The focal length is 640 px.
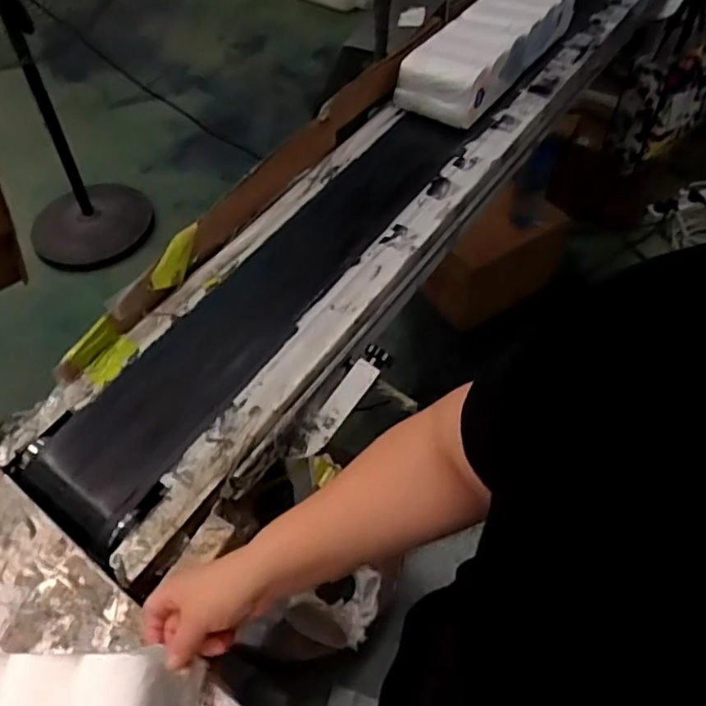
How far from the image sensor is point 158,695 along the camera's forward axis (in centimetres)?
51.5

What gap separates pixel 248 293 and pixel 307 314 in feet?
0.297

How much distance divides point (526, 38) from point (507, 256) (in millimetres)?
651

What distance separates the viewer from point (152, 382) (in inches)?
30.68

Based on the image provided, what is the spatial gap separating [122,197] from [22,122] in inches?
14.79

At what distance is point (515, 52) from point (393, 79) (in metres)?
0.234

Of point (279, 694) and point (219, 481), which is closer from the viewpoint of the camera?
point (219, 481)

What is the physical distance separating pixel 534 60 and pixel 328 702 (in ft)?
4.187

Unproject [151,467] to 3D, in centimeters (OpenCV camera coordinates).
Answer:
(-22.7, 12.8, 71.3)

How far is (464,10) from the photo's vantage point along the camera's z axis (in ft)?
3.863

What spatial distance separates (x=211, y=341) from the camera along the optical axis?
32.32 inches

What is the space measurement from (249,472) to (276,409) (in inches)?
3.48

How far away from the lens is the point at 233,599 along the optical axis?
518 millimetres

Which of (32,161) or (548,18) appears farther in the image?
(32,161)

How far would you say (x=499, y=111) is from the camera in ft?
3.670

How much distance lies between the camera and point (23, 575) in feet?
2.091

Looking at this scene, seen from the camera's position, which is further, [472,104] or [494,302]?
[494,302]

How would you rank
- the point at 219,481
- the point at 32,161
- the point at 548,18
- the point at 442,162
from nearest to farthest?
the point at 219,481 < the point at 442,162 < the point at 548,18 < the point at 32,161

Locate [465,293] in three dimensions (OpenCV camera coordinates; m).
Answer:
(0.305, -0.165, 1.797)

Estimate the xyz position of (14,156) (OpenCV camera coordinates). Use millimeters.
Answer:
(-1067, -620, 1911)

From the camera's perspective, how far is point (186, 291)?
85.2 cm

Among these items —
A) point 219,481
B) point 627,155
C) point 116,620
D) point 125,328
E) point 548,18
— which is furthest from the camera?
point 627,155

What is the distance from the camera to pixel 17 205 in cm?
208.9
